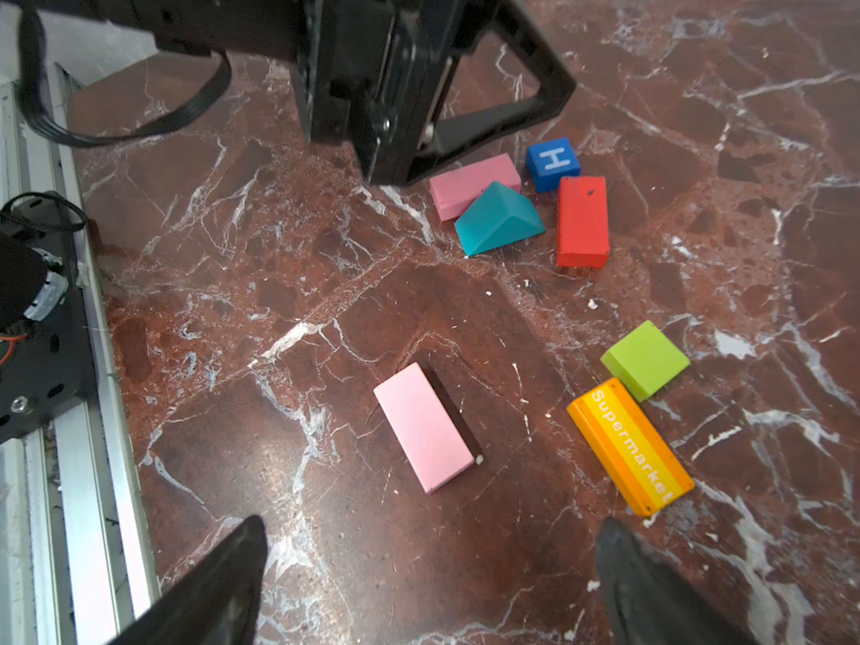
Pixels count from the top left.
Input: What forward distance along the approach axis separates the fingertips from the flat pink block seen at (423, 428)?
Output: Roughly 0.091 meters
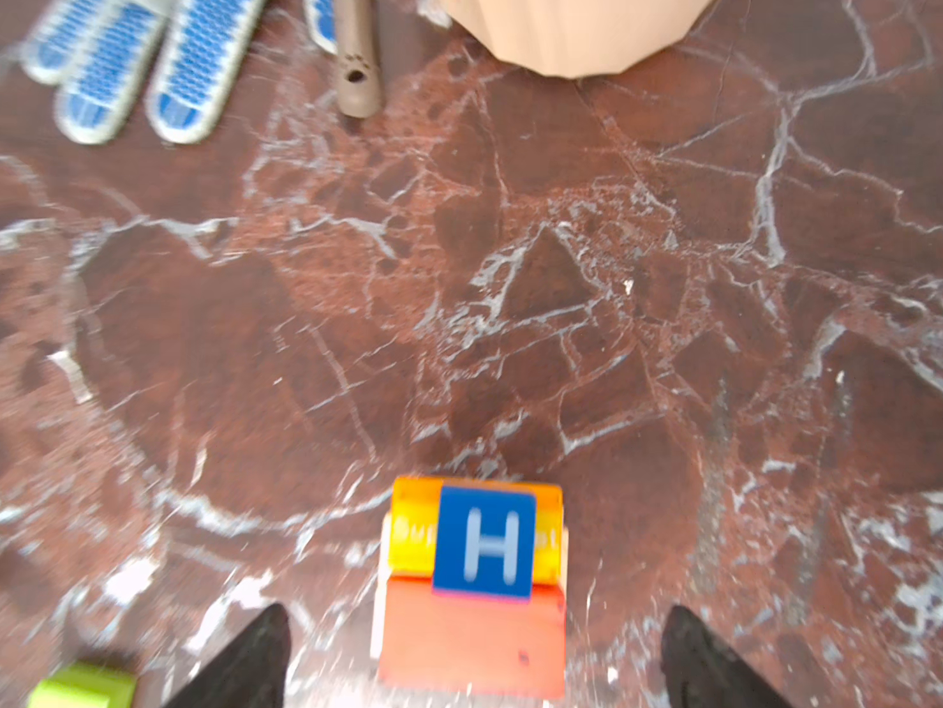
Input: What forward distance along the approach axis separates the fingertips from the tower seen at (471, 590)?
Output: Roughly 0.026 meters
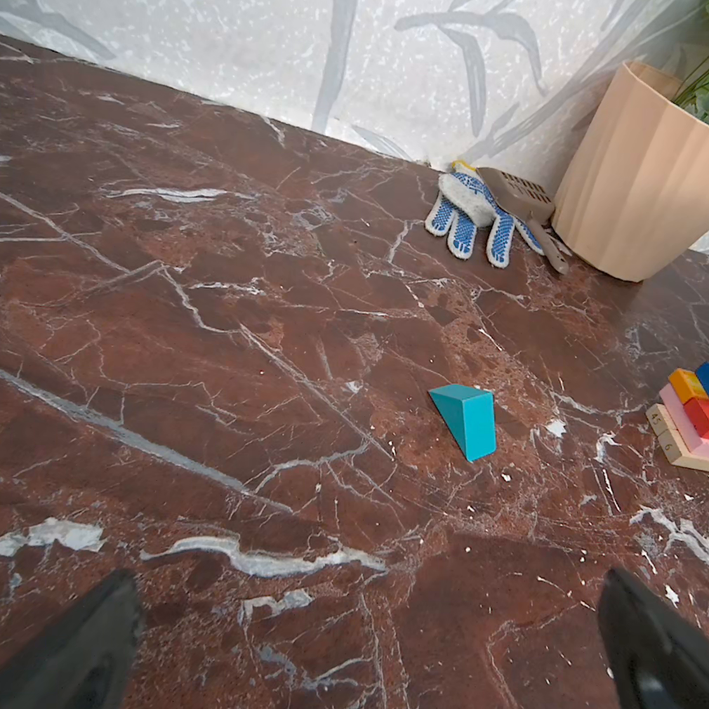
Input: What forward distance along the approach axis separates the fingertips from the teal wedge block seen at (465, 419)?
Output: Roughly 0.206 meters
